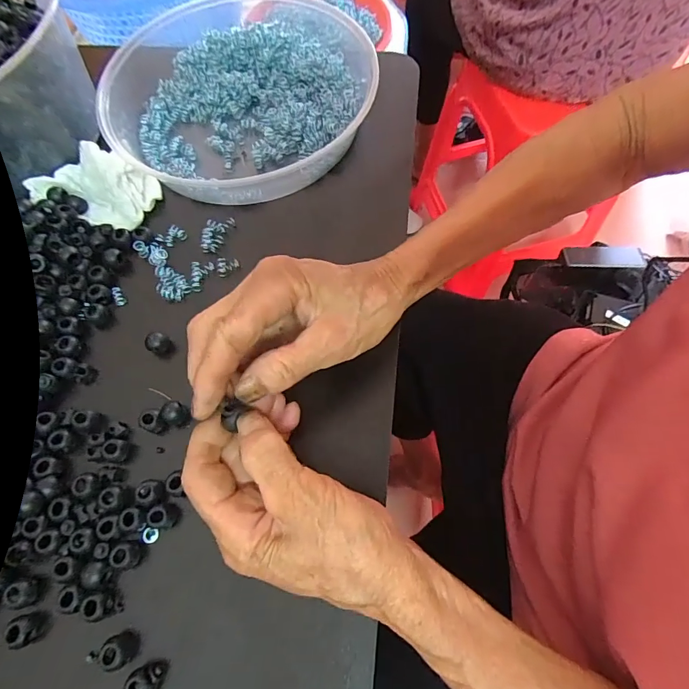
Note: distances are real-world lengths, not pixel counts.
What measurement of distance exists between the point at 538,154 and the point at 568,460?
0.723 ft

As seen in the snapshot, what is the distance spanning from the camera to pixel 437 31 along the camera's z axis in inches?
43.15

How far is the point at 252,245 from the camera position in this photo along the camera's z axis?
339 mm

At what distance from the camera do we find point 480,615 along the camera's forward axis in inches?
8.39

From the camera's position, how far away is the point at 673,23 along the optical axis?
59.7 cm

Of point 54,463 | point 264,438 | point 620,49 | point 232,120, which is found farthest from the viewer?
point 620,49

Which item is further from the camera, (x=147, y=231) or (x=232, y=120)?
(x=232, y=120)

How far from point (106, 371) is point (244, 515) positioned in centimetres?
17.1

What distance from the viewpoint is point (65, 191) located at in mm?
334

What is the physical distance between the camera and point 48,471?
0.26 m

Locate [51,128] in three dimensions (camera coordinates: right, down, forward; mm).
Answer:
(-233, -172, 331)

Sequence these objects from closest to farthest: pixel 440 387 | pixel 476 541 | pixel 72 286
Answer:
pixel 72 286 → pixel 476 541 → pixel 440 387

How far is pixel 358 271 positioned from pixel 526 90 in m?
0.74

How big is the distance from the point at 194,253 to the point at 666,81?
1.139 ft

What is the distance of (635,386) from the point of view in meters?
0.25

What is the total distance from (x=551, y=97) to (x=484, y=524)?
2.413ft

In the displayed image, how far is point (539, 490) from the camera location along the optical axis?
13.36 inches

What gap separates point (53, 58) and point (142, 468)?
31.0cm

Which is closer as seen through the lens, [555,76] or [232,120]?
[232,120]

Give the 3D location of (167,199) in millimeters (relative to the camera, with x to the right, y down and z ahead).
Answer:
(-148, -121, 348)

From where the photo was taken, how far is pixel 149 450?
277 mm

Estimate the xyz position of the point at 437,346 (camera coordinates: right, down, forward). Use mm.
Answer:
(119, 3, 531)

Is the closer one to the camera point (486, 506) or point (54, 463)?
point (54, 463)
